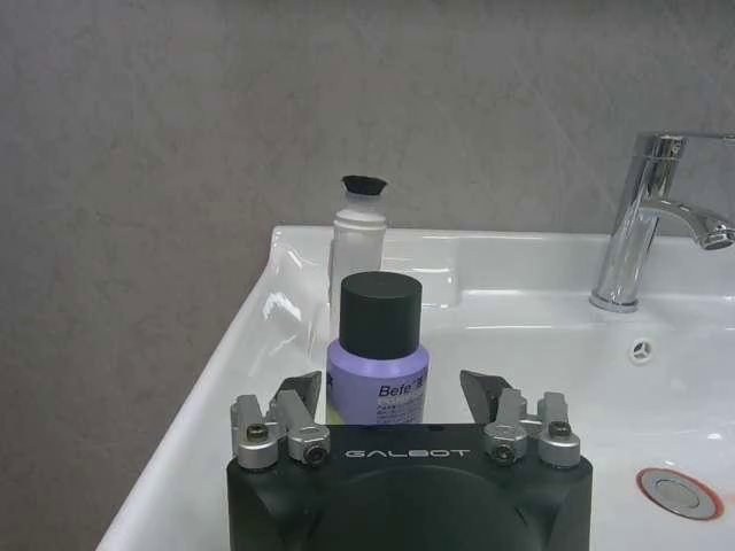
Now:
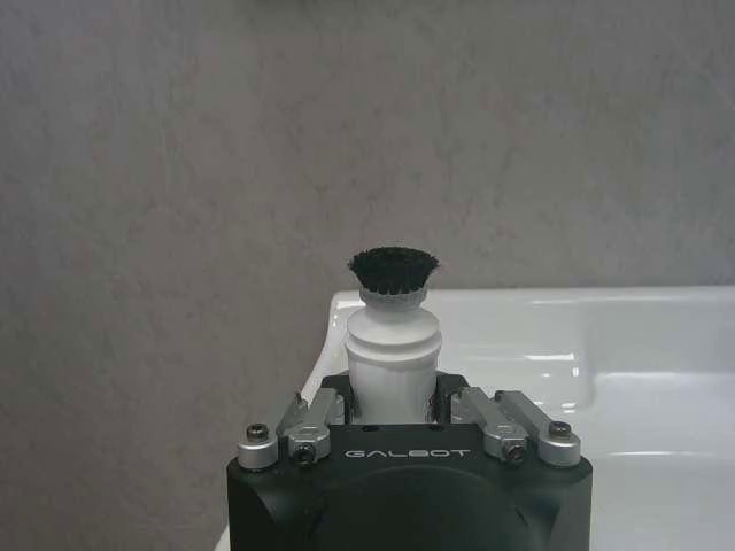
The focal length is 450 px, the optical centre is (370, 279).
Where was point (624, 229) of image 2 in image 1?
[483, 189]
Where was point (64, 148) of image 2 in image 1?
[35, 86]
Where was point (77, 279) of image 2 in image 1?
[34, 207]
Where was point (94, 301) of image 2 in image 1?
[50, 228]
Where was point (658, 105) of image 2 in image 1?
[506, 105]
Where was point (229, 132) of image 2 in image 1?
[194, 90]
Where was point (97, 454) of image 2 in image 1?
[33, 377]
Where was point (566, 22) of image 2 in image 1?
[450, 42]
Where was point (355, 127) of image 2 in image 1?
[298, 98]
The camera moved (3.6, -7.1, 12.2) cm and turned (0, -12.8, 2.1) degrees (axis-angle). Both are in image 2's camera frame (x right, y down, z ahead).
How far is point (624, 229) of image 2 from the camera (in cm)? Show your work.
Match in image 1: (483, 189)
Lens distortion: small
With the camera's turn undone = (483, 189) rotated by (0, 12.8, -2.1) degrees = (594, 175)
Disparity in y = 175 - 229 = -54 px
Pixels from centre = 175 - 279 = -104 px
Depth = (focal length · move down - pixels from centre · move ahead) / disparity = (450 · (-7.1) - (-104) · 12.2) / (-54) = (-3195 - (-1268.8)) / (-54) = -1926.2 / (-54) = 35.7 cm
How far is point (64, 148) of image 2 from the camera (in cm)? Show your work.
Match in image 1: (35, 86)
Lens distortion: small
With the camera's turn undone = (35, 86) rotated by (0, 12.8, -2.1) degrees = (165, 119)
Disparity in x = 165 - 64 = 101 px
Pixels from centre = 165 - 370 = -205 px
Depth = (focal length · move right - pixels from centre · move ahead) / disparity = (450 · 3.6 - (-205) · 12.2) / 101 = (1620 - (-2501)) / 101 = 4121 / 101 = 40.8 cm
